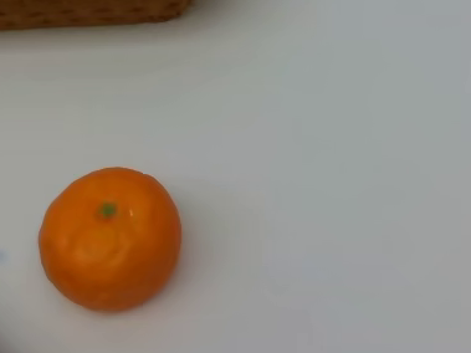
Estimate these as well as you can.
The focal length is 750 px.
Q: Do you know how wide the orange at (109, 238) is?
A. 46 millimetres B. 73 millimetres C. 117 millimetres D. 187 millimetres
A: B.
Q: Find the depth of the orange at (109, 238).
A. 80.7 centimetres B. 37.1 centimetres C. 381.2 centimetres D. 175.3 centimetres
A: B.
